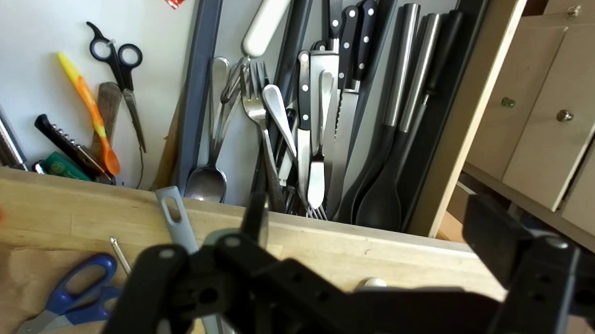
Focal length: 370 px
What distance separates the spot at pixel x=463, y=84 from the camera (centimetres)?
About 48.4 centimetres.
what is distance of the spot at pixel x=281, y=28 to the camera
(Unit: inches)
About 18.5 inches.
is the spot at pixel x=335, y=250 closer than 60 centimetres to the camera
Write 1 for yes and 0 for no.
1
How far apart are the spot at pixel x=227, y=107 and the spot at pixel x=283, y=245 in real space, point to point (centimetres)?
About 21.4 centimetres.
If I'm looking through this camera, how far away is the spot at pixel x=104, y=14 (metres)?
About 0.444 metres.
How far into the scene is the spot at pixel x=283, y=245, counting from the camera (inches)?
About 14.4 inches.
